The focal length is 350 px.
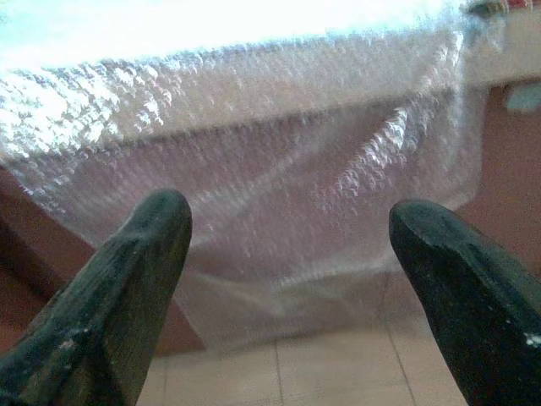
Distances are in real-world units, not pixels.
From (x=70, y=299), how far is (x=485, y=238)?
0.273 ft

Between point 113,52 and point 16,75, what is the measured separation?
88 millimetres

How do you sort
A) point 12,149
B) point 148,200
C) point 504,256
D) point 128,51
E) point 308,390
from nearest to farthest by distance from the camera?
point 504,256 → point 148,200 → point 128,51 → point 12,149 → point 308,390

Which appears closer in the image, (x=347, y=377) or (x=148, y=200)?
(x=148, y=200)

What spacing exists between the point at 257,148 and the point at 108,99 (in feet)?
0.49

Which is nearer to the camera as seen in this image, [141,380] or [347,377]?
[141,380]

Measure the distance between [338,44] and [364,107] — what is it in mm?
70

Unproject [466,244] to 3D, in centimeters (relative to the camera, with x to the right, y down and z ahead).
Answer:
(4.1, 0.9, 7.2)

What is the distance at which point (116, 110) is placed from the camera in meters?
0.31

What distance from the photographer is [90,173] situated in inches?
13.92

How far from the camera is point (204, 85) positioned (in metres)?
0.31

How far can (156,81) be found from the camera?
0.995 ft

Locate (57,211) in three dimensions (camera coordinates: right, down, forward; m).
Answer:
(-0.248, 0.011, 0.386)

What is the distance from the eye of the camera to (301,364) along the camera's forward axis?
2.782 ft

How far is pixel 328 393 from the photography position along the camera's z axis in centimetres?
80.6

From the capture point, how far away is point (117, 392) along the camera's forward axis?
0.203 ft

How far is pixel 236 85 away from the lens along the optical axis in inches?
12.25

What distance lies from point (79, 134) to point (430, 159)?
0.36m

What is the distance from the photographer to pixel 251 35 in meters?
0.28

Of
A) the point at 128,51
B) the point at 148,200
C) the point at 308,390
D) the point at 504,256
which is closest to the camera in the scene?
the point at 504,256

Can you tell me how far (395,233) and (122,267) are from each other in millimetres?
74

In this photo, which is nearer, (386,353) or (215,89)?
(215,89)

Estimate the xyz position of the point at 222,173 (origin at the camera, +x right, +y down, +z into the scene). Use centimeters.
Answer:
(-5.7, -3.2, 38.2)
